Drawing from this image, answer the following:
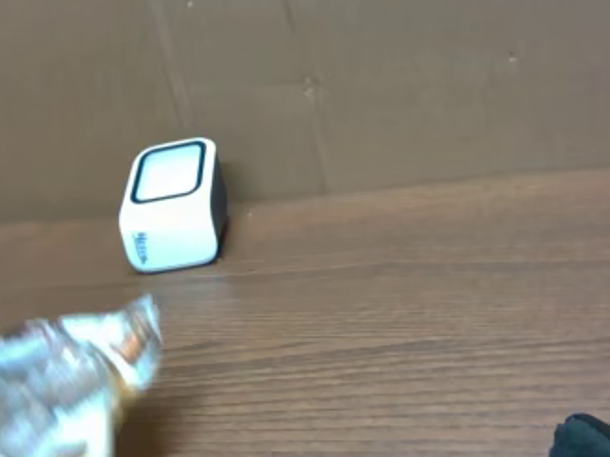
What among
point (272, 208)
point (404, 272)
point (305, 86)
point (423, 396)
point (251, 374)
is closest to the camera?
point (423, 396)

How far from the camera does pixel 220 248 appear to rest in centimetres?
58.5

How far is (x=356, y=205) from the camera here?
0.609 metres

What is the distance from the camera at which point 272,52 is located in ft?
1.967

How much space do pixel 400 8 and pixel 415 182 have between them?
0.569 feet

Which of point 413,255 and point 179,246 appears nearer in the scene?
point 413,255

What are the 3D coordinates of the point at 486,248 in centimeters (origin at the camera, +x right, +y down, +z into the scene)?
(14.3, 1.5, 49.0)

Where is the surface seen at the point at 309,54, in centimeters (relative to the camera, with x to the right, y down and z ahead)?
(0.3, -17.1, 59.1)

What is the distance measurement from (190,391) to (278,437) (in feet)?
0.262

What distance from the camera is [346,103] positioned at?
0.605 meters

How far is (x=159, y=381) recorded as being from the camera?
16.42 inches

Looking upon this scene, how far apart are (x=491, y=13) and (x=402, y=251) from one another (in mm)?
225

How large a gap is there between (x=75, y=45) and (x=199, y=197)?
257 millimetres

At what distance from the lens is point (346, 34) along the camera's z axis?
57.3 cm

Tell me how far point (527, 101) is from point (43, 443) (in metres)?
0.484

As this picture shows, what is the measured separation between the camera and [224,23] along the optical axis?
596 millimetres

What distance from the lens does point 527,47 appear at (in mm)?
542

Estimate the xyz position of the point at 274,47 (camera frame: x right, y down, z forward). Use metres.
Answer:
(-0.031, -0.180, 0.596)

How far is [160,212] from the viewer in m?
0.544

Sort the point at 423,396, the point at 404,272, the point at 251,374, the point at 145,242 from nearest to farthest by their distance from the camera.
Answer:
1. the point at 423,396
2. the point at 251,374
3. the point at 404,272
4. the point at 145,242

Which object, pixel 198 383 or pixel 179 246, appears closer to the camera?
pixel 198 383

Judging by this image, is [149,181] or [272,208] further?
[272,208]

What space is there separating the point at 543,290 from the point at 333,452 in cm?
19.2
